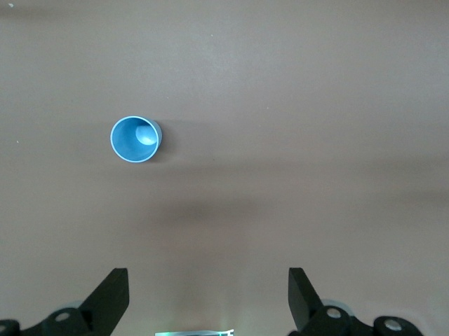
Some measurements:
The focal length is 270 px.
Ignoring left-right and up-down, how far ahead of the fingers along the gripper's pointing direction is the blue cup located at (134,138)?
roughly 38.5 cm

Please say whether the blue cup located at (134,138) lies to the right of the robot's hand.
nope

